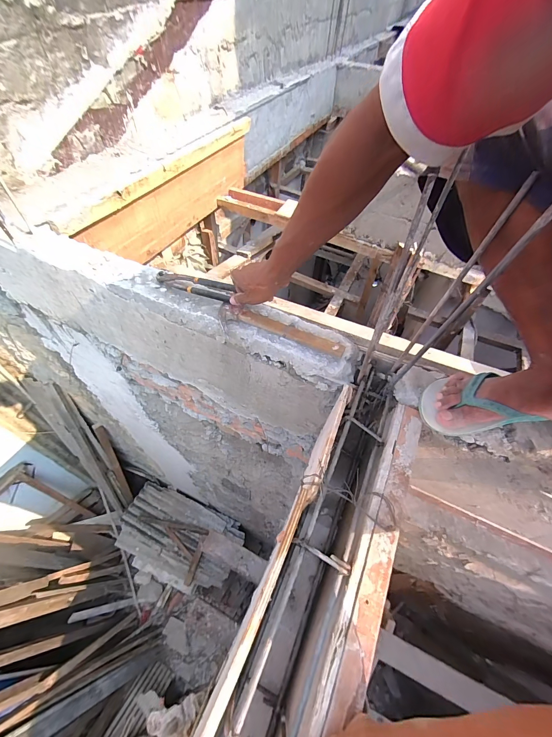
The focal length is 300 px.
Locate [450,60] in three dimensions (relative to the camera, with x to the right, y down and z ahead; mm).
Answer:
(121, -213, 206)

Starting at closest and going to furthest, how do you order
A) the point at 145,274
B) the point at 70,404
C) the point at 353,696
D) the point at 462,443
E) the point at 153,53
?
the point at 353,696, the point at 462,443, the point at 145,274, the point at 153,53, the point at 70,404

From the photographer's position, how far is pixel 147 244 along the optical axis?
1.266m

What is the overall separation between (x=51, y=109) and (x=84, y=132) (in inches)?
4.86

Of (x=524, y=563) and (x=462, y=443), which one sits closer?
(x=462, y=443)

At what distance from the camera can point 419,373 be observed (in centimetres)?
59.0

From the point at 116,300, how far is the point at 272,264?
18.45 inches

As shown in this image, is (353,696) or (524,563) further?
(524,563)

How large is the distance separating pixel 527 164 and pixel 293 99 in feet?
8.144

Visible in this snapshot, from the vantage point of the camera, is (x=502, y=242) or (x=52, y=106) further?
(x=52, y=106)

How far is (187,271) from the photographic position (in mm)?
1628

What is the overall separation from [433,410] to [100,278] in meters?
0.774

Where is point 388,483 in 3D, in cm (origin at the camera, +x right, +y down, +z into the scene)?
(17.5, 17.8, 46.2)

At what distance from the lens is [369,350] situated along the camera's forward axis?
20.72 inches

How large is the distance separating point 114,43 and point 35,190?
58.8 cm

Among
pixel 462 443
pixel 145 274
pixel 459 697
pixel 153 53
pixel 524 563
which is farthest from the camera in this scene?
pixel 459 697

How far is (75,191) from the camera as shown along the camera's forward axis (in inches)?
37.69

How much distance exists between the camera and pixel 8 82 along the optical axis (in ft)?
2.630

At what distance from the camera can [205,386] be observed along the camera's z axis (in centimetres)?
83.5

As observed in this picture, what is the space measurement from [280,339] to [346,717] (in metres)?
0.526

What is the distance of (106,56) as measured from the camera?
3.321ft

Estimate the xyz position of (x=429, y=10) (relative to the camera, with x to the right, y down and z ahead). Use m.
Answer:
(0.114, -0.265, 0.221)

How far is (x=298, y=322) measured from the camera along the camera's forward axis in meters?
0.638
